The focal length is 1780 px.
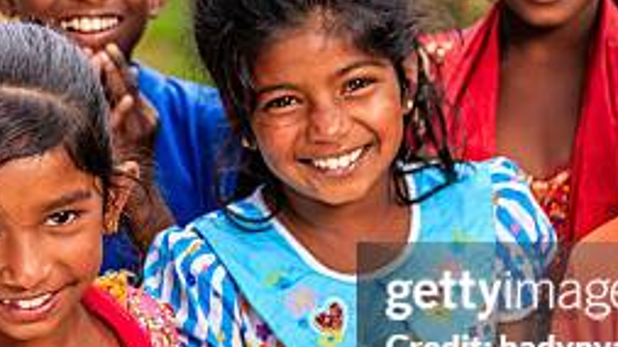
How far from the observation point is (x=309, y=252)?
294 centimetres

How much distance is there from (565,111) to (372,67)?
67 centimetres

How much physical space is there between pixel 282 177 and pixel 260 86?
15 centimetres

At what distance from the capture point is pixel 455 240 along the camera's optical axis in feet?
9.87

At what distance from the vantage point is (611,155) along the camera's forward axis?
130 inches

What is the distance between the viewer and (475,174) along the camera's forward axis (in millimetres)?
3068

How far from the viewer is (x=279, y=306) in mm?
2866

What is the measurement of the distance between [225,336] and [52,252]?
1.21 feet

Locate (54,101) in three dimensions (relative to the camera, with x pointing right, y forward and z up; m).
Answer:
(-0.38, 2.64, 0.11)

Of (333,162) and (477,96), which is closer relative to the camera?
(333,162)

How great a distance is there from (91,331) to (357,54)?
61 centimetres

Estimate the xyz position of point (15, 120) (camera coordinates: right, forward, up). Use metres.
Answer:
(-0.43, 2.60, 0.08)

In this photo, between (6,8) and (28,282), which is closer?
(28,282)

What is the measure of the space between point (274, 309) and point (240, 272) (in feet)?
0.27

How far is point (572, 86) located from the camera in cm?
345

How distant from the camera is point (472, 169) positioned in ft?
10.1

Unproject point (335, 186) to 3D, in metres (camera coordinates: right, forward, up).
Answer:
(0.04, 2.87, -0.02)

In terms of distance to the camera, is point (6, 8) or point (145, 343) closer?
point (145, 343)

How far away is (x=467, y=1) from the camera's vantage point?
14.3 feet

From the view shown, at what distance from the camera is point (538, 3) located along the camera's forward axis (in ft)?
11.2

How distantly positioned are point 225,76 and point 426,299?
1.63ft
